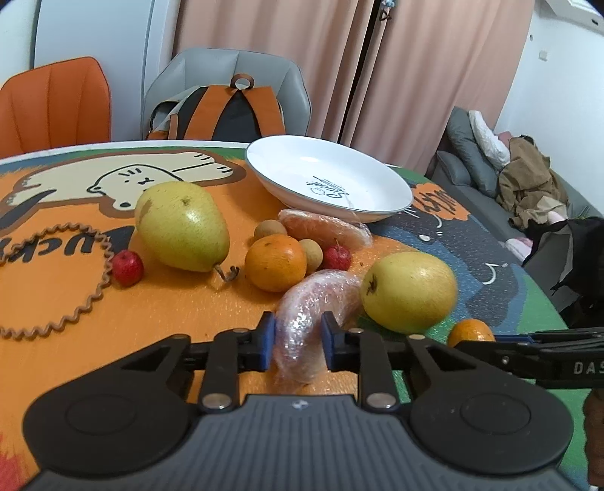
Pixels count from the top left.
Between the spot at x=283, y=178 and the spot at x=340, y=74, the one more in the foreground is the spot at x=283, y=178.
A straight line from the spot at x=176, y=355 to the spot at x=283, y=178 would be 27.3 centimeters long.
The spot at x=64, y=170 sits 26.9 centimeters from the camera.
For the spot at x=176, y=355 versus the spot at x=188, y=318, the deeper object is the spot at x=188, y=318.
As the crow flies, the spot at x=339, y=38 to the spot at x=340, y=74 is 21.4 centimeters.
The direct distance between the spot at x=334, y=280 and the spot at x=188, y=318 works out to 9.8 centimeters.
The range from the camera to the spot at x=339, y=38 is 113.8 centimeters.
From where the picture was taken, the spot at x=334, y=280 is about 17.7 centimeters away.
